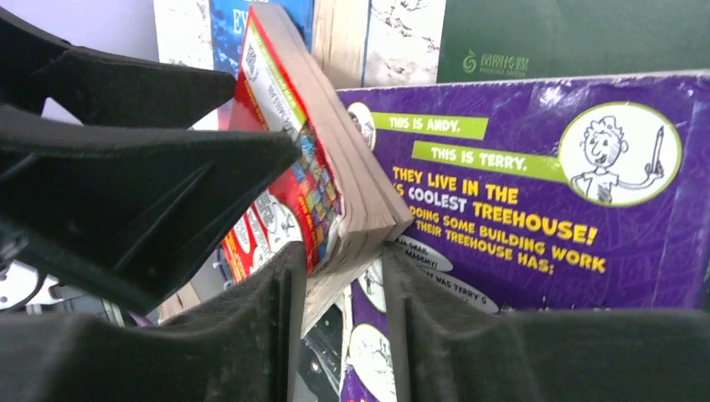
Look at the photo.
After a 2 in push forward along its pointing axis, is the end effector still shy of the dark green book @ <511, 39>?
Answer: No
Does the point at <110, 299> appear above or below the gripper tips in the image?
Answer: Below
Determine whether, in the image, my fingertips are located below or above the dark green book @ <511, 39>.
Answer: Below
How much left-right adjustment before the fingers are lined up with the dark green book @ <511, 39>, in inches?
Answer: 2.1 in to the right
